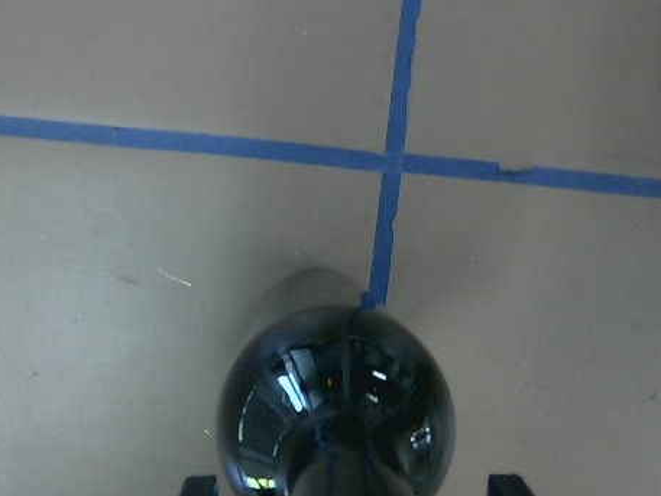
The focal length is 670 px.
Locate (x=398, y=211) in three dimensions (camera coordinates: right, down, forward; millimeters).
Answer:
(35, -19, 349)

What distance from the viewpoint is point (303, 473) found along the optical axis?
16.3 centimetres

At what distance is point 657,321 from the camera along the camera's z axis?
360 mm

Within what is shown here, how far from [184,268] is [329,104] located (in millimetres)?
112

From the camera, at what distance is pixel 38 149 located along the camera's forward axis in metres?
0.338

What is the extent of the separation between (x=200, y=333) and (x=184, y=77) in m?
0.132

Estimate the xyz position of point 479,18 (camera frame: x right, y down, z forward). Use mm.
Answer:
(75, -116, 344)

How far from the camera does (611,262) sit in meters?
0.357

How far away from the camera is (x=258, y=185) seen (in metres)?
0.344

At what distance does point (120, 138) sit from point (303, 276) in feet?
0.385

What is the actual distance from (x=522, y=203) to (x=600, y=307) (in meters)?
0.070

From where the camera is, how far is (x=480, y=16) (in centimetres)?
34.4

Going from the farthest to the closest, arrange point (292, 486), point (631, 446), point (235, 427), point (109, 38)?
1. point (631, 446)
2. point (109, 38)
3. point (235, 427)
4. point (292, 486)

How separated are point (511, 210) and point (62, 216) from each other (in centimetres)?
23.2

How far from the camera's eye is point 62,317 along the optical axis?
0.344m

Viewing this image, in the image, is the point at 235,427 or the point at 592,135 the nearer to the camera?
the point at 235,427

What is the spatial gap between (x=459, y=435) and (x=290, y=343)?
0.197 metres

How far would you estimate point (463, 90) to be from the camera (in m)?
0.346

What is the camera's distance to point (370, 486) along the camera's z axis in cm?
13.8

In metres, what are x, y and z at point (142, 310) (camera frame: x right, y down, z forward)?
(-0.099, 0.033, 0.346)

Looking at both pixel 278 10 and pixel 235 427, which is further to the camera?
pixel 278 10

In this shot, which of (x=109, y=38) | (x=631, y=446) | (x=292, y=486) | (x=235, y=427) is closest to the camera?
(x=292, y=486)
